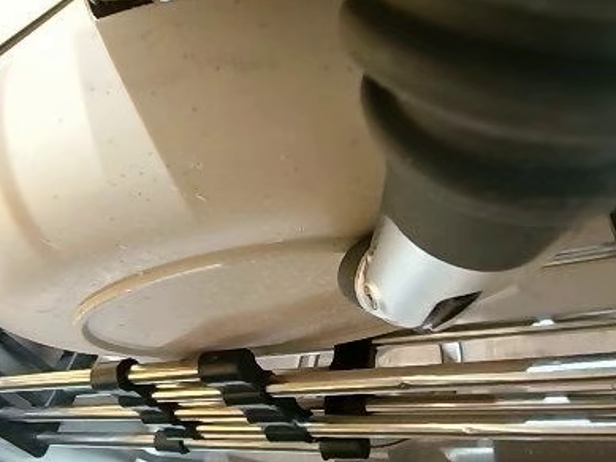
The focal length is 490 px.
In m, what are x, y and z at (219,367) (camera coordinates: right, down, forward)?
(-0.027, 0.042, 0.150)

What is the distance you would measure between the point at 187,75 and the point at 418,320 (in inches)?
2.57

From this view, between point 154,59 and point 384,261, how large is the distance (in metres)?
0.057

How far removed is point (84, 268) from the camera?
0.107 m

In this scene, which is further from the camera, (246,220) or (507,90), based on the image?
(246,220)

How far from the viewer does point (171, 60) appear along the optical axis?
0.089 metres

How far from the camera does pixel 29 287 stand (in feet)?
0.366

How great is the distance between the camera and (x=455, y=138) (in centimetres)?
6.3

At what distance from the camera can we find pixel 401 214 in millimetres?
80

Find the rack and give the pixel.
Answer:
(371, 393)

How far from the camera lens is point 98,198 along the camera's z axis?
0.315 ft

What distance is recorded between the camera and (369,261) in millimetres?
98

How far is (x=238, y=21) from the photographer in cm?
8.8

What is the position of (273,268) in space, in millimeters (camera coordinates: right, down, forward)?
(-8, 8, 106)

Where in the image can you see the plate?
(163, 185)

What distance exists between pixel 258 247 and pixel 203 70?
0.035m

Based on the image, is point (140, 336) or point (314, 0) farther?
point (140, 336)

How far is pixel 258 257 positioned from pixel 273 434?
90mm

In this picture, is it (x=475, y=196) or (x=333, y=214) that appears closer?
(x=475, y=196)
